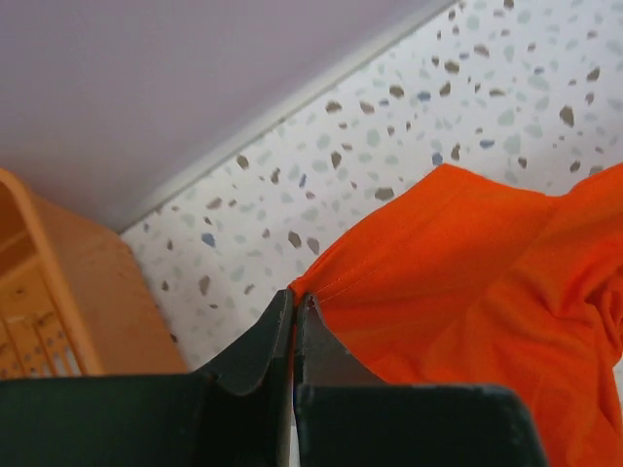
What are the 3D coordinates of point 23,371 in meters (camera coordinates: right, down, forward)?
(-0.331, 0.151, 0.422)

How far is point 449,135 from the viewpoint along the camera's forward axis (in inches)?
16.88

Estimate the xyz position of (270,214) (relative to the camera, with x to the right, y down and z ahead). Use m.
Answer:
(-0.055, -0.026, 0.440)

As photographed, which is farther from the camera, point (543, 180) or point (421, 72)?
point (421, 72)

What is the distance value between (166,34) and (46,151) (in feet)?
0.523

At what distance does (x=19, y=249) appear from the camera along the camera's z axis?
426mm

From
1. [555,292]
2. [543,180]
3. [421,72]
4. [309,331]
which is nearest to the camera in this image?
[309,331]

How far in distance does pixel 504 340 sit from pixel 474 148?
9.42 inches

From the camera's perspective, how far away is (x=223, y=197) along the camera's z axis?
45.4 cm

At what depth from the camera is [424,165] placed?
1.393ft

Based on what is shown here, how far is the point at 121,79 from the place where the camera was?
1.096 feet

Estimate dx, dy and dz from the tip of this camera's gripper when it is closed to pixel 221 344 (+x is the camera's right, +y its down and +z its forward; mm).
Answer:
(-97, 94, 266)

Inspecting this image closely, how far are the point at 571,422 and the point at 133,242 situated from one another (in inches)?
18.12

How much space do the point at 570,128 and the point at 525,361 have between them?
28.6 cm

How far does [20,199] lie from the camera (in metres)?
0.297

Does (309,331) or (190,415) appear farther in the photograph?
(309,331)

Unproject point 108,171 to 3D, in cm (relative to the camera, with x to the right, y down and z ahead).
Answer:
(-23.2, -7.2, 41.7)

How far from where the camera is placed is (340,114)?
45.5cm

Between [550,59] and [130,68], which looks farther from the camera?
[550,59]

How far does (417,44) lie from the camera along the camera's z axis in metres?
0.461

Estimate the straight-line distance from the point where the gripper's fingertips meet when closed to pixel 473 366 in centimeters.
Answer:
17.2

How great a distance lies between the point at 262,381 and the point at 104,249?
372 mm

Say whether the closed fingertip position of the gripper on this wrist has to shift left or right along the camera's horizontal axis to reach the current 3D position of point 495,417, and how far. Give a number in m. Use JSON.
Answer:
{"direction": "right", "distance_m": 0.023}

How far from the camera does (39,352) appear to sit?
426mm

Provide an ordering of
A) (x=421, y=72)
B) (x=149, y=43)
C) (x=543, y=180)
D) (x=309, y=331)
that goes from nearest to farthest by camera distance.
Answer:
1. (x=309, y=331)
2. (x=149, y=43)
3. (x=543, y=180)
4. (x=421, y=72)

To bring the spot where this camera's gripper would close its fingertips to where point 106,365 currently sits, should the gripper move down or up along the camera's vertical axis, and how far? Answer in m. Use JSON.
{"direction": "down", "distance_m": 0.066}

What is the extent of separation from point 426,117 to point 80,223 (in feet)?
1.259
